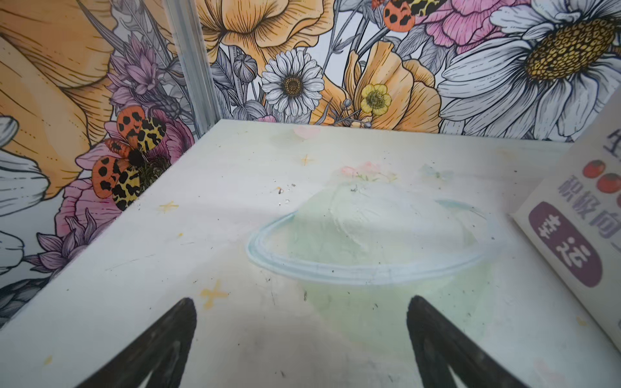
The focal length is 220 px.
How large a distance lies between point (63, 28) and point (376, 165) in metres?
0.407

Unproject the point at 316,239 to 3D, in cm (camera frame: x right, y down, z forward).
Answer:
(1.3, 5.1, 23.1)

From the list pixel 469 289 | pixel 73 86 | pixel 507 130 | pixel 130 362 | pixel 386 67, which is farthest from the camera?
pixel 507 130

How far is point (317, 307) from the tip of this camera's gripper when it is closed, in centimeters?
9.5

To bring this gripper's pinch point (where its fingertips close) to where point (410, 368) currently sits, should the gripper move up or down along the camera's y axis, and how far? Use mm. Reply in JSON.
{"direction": "down", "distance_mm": 65}

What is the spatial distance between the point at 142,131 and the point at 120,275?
233mm

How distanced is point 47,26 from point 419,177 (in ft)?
1.508

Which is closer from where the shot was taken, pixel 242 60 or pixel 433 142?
pixel 433 142

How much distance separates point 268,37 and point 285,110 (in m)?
0.128

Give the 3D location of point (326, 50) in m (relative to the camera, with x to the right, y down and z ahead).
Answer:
(0.042, -0.233, 0.397)

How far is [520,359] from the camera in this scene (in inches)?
6.03

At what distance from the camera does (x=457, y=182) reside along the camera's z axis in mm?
301

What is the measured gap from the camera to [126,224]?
0.246 m

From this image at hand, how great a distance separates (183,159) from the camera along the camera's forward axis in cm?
34.6

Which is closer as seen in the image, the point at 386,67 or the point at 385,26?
the point at 385,26

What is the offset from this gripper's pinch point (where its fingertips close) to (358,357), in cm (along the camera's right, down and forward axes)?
(3.9, 6.1, 6.0)

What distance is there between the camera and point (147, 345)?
0.070 m

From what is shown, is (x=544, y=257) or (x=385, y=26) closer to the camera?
(x=544, y=257)

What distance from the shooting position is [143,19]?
0.328 m

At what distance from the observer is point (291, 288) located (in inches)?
7.53

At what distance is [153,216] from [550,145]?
24.43 inches

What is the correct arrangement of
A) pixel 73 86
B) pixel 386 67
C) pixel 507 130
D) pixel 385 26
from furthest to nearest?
pixel 507 130 → pixel 386 67 → pixel 385 26 → pixel 73 86

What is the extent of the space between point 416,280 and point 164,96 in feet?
1.488

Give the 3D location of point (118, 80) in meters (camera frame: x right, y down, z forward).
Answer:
(-0.255, -0.138, 0.300)

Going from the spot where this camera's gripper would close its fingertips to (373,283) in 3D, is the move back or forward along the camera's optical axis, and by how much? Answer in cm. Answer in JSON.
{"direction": "forward", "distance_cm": 10.0}

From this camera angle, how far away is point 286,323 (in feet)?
0.561

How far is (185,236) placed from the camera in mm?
234
